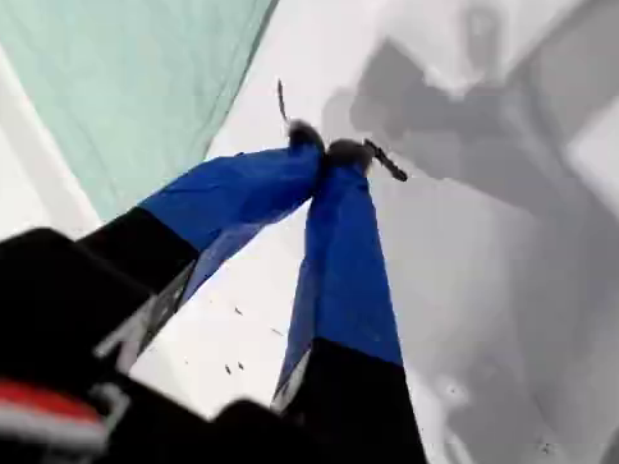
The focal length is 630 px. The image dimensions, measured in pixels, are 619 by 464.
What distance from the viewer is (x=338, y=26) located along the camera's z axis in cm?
15.9

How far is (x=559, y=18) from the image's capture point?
0.122 m

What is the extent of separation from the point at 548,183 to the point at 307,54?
0.073m

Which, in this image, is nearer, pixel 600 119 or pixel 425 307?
pixel 600 119

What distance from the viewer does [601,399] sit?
0.140 meters

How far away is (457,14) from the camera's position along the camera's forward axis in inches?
5.37

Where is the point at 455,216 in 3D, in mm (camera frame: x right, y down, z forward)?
(36, -4, 153)

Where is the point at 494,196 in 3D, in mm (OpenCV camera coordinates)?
(42, -8, 144)

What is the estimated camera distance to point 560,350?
0.472ft

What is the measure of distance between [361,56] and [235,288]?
0.332 feet

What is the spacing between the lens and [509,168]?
139 millimetres

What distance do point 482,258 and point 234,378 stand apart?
12.7 cm

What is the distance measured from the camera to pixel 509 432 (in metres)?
0.160

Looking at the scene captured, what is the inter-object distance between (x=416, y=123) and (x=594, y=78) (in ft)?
0.141

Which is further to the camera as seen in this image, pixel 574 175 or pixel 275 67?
pixel 275 67

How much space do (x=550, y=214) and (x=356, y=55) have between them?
2.43 inches

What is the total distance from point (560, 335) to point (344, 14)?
0.093 m

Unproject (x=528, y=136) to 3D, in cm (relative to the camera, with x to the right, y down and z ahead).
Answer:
(4.7, -2.1, 13.3)

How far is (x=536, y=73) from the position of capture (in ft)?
0.420

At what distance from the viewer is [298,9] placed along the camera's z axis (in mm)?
167
